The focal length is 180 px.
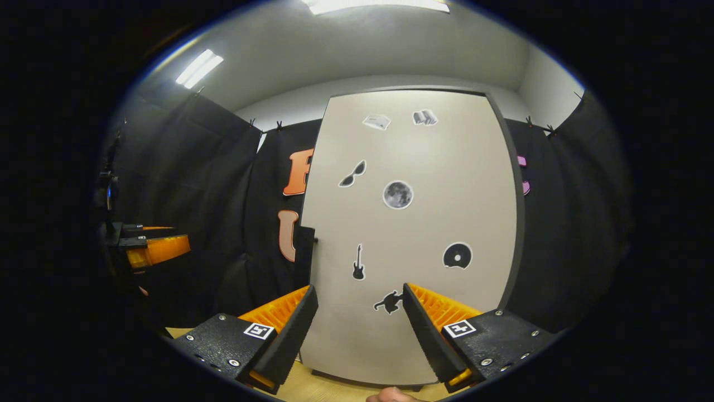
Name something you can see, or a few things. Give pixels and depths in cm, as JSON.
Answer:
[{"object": "door", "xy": [413, 234], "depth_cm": 22.8}]

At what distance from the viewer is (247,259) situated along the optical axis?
34.61 inches

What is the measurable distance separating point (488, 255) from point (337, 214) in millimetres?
228

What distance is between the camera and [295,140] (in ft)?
3.593

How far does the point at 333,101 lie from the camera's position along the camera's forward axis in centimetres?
34.9

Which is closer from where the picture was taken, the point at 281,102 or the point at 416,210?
the point at 416,210

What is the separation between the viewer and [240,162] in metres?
1.060

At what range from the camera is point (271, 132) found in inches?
48.38

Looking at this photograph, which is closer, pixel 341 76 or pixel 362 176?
pixel 362 176

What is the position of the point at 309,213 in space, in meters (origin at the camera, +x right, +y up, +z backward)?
(-0.077, -0.014, -0.275)

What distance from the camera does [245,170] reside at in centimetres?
103.3

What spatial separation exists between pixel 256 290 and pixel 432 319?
112.2cm

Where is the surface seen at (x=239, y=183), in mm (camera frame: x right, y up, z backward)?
(-788, 167, -1003)

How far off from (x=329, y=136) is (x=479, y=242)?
1.039ft

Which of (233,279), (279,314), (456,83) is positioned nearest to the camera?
(279,314)

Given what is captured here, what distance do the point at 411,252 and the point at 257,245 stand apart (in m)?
0.940

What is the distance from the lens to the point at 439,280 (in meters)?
0.201

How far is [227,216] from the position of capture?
94.2 cm
